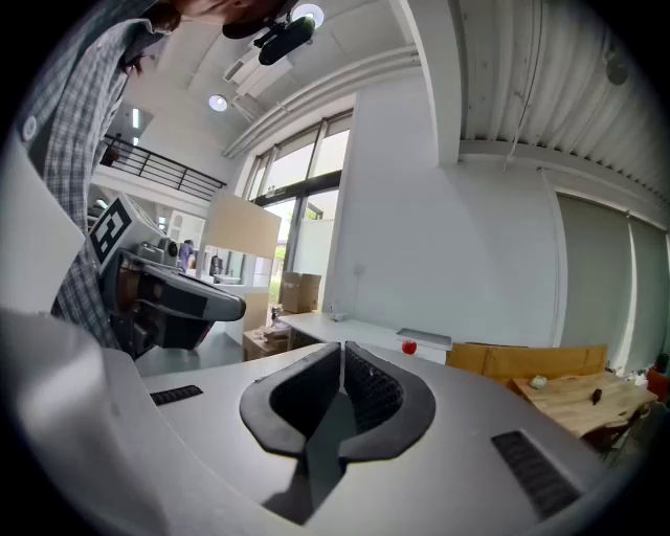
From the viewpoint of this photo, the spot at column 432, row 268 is 1262mm away.
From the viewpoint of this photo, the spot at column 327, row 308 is 1729mm away.
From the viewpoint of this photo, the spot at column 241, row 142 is 3764mm away.
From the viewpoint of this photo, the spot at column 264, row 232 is 2072mm away.
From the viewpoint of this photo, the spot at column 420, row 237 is 1343mm away.
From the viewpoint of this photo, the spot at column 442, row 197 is 1266mm away.
